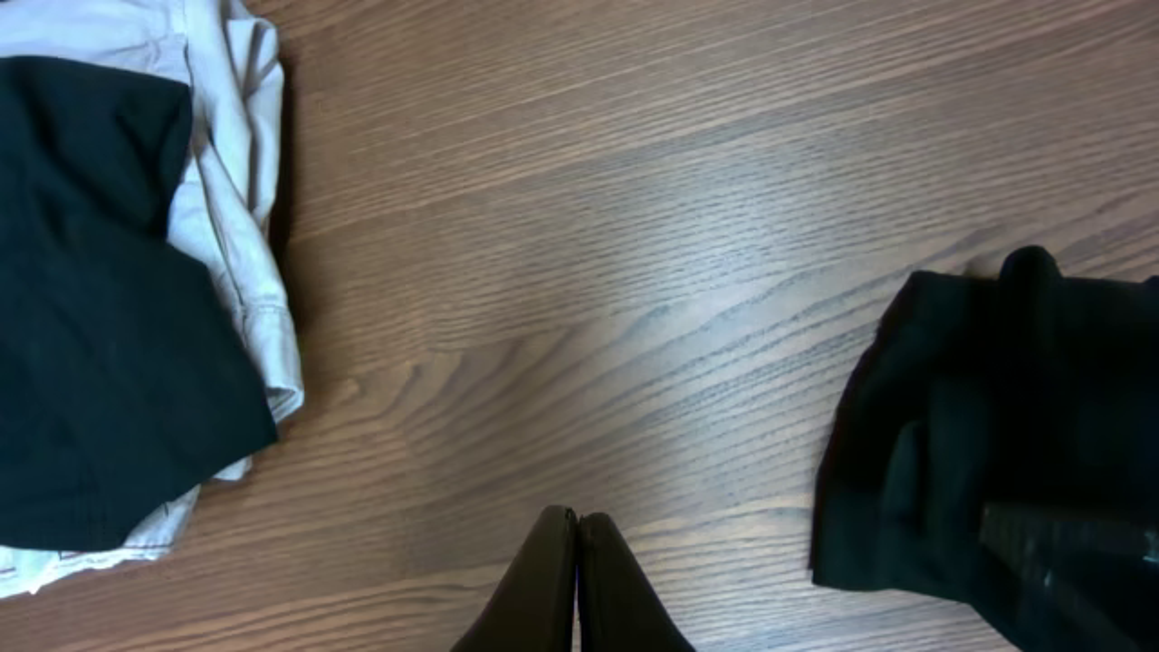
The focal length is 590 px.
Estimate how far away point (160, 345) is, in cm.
23.2
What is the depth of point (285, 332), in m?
0.273
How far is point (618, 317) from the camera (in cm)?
33.6
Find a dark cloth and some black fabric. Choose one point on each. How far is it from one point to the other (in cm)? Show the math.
Dark cloth: at (1000, 408), depth ≈ 29.2 cm
Black fabric: at (134, 413), depth ≈ 22.8 cm
Gap in the image plane ≈ 38.5 cm
Depth gap = 29.2 - 22.8 = 6.4 cm
Straight-line distance = √(gap in the image plane² + depth gap²) = √(38.5² + 6.4²) = 39.0 cm
